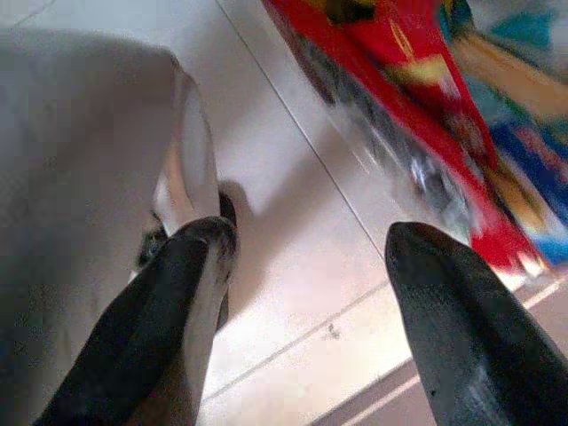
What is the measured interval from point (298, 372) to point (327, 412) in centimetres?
7.8

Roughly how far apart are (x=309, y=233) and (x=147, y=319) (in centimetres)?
51.0

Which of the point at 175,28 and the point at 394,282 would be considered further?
the point at 175,28

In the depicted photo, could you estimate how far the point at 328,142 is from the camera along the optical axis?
0.560 metres

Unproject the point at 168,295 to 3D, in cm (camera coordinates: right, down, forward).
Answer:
(-2.0, 1.6, 6.5)

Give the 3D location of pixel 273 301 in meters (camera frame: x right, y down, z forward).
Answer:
(-0.012, 0.148, 0.570)

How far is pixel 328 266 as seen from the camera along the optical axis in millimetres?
569

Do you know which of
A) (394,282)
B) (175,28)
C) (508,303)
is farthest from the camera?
(175,28)

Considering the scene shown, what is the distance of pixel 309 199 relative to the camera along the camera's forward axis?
56.5 centimetres

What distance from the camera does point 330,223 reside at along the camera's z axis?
0.567m

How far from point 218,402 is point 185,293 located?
0.596 metres

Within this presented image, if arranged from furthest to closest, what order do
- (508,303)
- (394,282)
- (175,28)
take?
(175,28)
(394,282)
(508,303)

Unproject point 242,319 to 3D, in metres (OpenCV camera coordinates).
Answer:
(-0.062, 0.178, 0.571)

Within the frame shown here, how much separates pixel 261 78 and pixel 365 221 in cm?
27.3

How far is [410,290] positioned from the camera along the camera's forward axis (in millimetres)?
87

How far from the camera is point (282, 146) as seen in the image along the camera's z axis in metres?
0.559

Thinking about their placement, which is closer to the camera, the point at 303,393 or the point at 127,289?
the point at 127,289

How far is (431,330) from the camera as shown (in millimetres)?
75

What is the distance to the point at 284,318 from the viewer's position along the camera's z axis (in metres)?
0.571

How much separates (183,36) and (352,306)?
0.489 metres

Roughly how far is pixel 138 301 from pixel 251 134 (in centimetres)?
50.8

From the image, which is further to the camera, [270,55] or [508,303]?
[270,55]

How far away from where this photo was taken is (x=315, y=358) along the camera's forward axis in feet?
1.868
